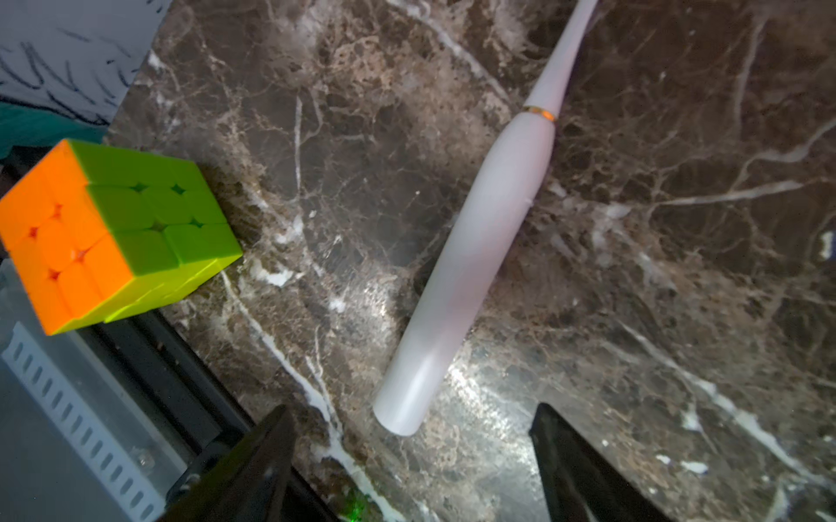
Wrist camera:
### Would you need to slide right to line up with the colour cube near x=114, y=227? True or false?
false

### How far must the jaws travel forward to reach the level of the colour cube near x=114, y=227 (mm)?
Estimated 39 mm.

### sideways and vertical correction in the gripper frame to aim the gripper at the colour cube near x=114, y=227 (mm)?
You'd move 110 mm left and 47 mm up.

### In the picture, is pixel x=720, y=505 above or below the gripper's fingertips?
Pixel x=720, y=505 appears below the gripper's fingertips in the picture.

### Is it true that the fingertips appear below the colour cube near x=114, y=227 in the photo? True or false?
True.

